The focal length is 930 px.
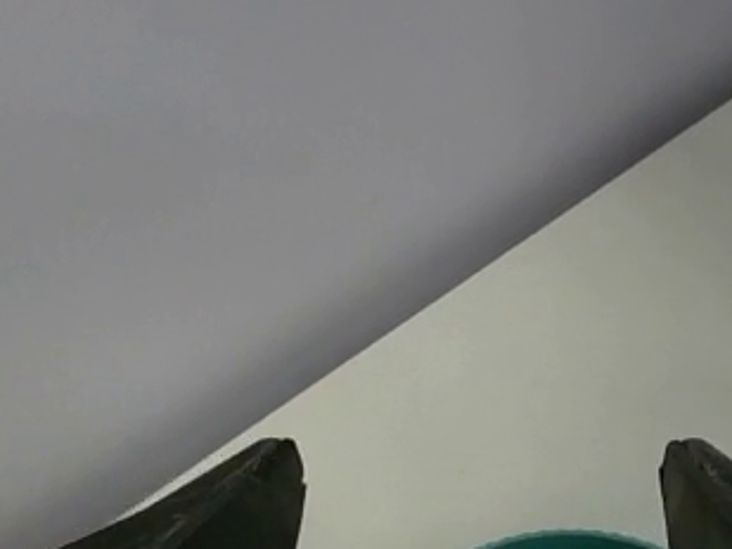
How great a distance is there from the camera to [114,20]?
332 mm

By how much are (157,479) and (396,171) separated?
19.5 centimetres

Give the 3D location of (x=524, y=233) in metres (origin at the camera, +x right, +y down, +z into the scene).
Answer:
(0.087, -0.023, 0.506)

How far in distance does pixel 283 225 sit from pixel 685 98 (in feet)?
0.80

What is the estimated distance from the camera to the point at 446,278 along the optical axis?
1.628 feet

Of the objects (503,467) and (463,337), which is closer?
(503,467)

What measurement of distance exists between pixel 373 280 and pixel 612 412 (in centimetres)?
13.9

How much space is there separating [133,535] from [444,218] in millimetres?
375

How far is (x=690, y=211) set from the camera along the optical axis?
0.46 metres

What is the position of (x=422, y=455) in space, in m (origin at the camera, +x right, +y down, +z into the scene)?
(0.026, 0.081, 0.413)

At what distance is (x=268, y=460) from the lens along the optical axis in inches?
5.39

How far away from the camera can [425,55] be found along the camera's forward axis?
0.40 metres

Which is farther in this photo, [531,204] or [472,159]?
[531,204]

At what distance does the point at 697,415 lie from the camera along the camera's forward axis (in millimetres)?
386

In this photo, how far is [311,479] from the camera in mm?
421

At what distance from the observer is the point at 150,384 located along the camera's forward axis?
0.44 meters

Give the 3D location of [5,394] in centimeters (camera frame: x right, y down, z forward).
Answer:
(-14.6, 5.0, 40.2)

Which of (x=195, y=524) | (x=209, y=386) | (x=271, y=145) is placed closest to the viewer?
(x=195, y=524)

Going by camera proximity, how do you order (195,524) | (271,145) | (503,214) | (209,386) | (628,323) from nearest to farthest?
(195,524), (271,145), (628,323), (209,386), (503,214)

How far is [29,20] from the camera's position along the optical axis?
1.047 ft

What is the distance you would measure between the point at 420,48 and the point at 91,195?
144 millimetres

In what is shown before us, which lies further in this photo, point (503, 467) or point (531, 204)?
point (531, 204)

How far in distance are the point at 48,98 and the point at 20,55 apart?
0.057ft
